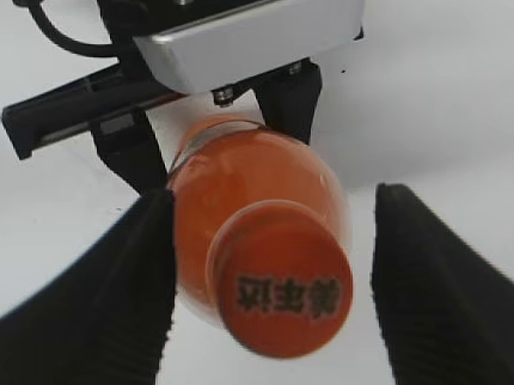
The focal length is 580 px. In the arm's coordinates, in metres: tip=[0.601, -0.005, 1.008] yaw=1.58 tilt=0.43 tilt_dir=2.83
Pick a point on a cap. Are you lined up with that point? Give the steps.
Cap: at (280, 285)
Where the gripper would land: (279, 233)
Offset right in the image ~ 0.000 m
Offset up in the image ~ -0.009 m
Image right, in the arm's axes = (cos(yaw), sin(yaw)) = (cos(1.58), sin(1.58)) = (-0.009, 1.000)
Image up, in the arm's axes = (-sin(yaw), cos(yaw)) = (-1.000, -0.009)
Move = offset right * image right + offset up * image up = 0.000 * (-0.009, 1.000) + (-0.009) * (-1.000, -0.009) = (0.009, 0.000) m
Target = tip + move = (0.601, -0.005) + (0.009, 0.000) = (0.610, -0.005) m
Distance to move = sqrt(0.009**2 + 0.000**2) = 0.009 m
Lined up (within 0.02 m)? 0.009 < 0.02, so yes
